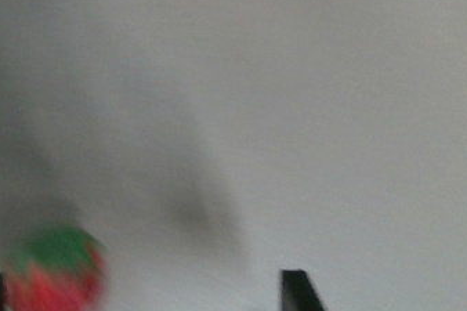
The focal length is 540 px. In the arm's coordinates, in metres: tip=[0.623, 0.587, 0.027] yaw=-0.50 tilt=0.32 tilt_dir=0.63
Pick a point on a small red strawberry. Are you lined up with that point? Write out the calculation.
Small red strawberry: pixel (54, 274)
Spot straight below the gripper: (138, 277)
Offset right in the picture: about -0.028 m
Offset up in the picture: about 0.003 m
Picture right, in the arm's axes = (cos(yaw), sin(yaw)) = (cos(-0.50), sin(-0.50)) = (0.878, -0.479)
Picture up, in the arm's axes = (-sin(yaw), cos(yaw)) = (0.479, 0.878)
Move = offset right * picture right + offset up * picture up = -0.028 * (0.878, -0.479) + 0.003 * (0.479, 0.878) = (-0.023, 0.016) m
Goal = tip + move = (0.623, 0.587) + (-0.023, 0.016) = (0.600, 0.603) m
Distance to move = sqrt((-0.023)^2 + 0.016^2) = 0.028 m
Lined up (within 0.02 m)? 0.028 >= 0.02, so no
